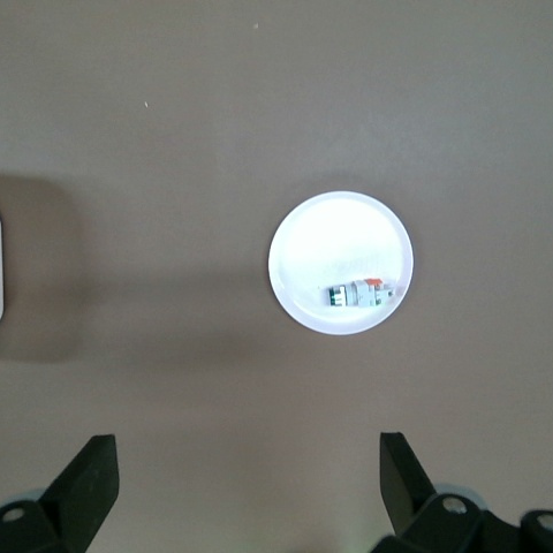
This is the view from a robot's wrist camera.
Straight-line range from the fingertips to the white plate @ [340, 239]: 0.44 metres.
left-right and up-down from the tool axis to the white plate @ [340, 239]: Right by 0.10 metres, then up by 0.06 metres.
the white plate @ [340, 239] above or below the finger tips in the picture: Above.
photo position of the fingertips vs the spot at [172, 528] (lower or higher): Higher.
